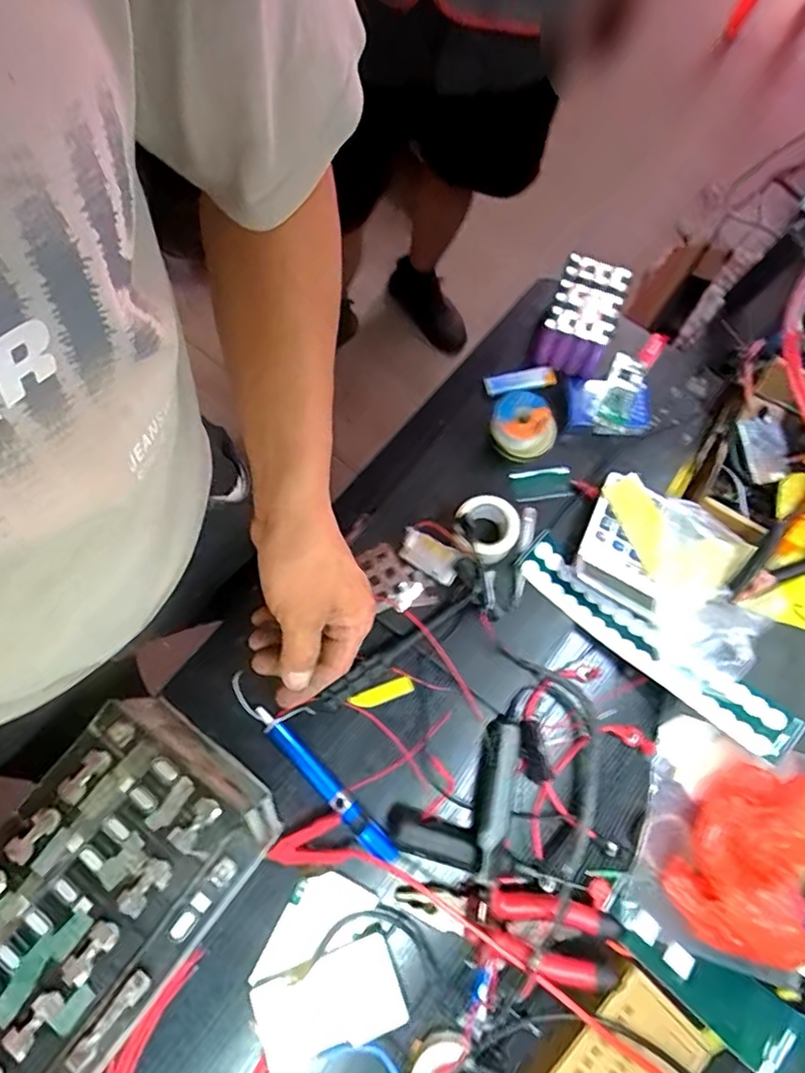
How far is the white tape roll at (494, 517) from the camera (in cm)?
59.7
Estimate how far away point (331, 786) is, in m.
0.55
